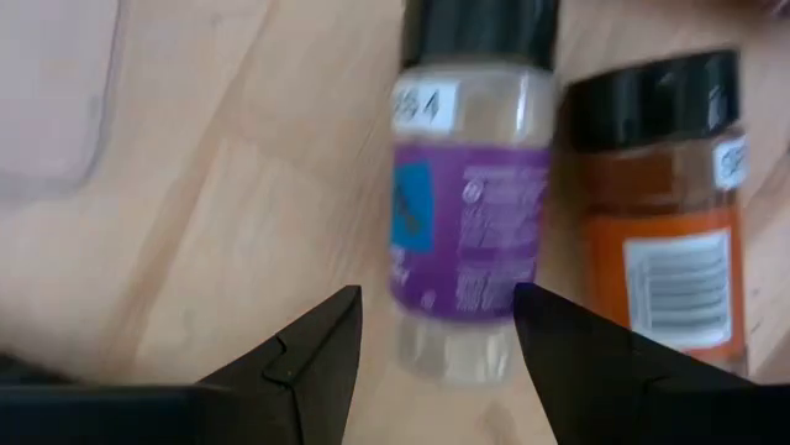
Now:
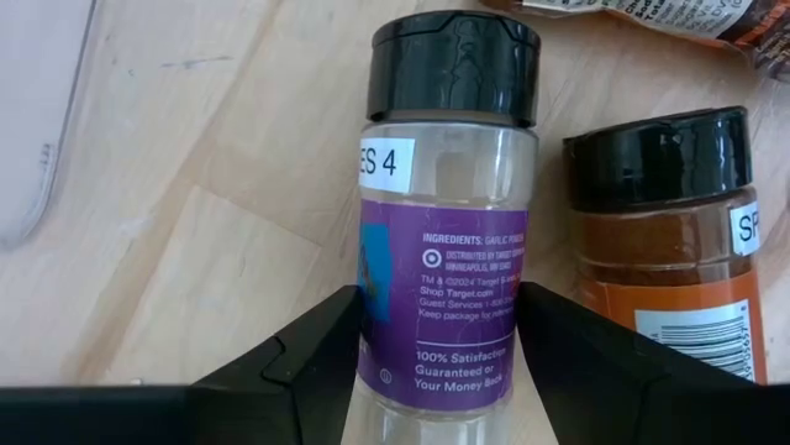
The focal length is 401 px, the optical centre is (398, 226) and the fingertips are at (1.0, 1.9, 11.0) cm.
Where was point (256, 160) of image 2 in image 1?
[279, 112]
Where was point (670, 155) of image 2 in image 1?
[664, 96]
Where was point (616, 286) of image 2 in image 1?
[614, 218]
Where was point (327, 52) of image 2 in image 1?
[343, 11]
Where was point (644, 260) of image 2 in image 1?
[639, 194]
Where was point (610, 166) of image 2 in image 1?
[610, 108]
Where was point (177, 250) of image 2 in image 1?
[210, 195]
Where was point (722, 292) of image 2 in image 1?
[706, 221]
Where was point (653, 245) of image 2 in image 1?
[647, 180]
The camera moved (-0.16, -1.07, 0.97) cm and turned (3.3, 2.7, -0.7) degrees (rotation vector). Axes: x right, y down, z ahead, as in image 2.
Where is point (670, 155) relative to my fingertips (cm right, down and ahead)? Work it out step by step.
Same point in image 1: (664, 96)
Lens distortion: small
Corrected for the turn = (664, 96) rotated by (-3.3, -2.7, 0.7) degrees = (635, 127)
Disparity in x = 635 − 670 = -35 px
Pixels from centre = 635 − 398 = 237 px
Depth = (focal length × move right − pixels from centre × move ahead) ÷ disparity = (401 × (-0.16) − 237 × 0.97) ÷ (-35) = (-64.16 − 229.89) ÷ (-35) = -294.05 ÷ (-35) = 8.4 cm
Right of the camera = (x − centre x) × depth ÷ focal length = (670 − 398) × 8.4 ÷ 401 = 5.7 cm
Down from the camera = (y − centre y) × depth ÷ focal length = (155 − 226) × 8.4 ÷ 401 = -1.5 cm
Offset = (right, down, depth) − fingertips = (5.7, -1.5, 8.4) − (1.0, 1.9, 11.0) = (4.7, -3.4, -2.6) cm
If I closed now, would that point be between the fingertips? no
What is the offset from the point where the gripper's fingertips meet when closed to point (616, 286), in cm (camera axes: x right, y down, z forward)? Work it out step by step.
Same point in image 1: (614, 218)
Lens distortion: small
Corrected for the turn = (614, 218) rotated by (-3.3, -2.7, 0.7) degrees = (590, 243)
Disparity in y = 243 − 286 = -43 px
Pixels from centre = 243 − 226 = 17 px
Depth = (focal length × move down − pixels from centre × move ahead) ÷ disparity = (401 × (-1.07) − 17 × 0.97) ÷ (-43) = (-429.07 − 16.49) ÷ (-43) = -445.56 ÷ (-43) = 10.4 cm
Right of the camera = (x − centre x) × depth ÷ focal length = (616 − 398) × 10.4 ÷ 401 = 5.7 cm
Down from the camera = (y − centre y) × depth ÷ focal length = (286 − 226) × 10.4 ÷ 401 = 1.6 cm
Offset = (right, down, depth) − fingertips = (5.7, 1.6, 10.4) − (1.0, 1.9, 11.0) = (4.7, -0.3, -0.6) cm
If I closed now, would that point be between the fingertips? maybe
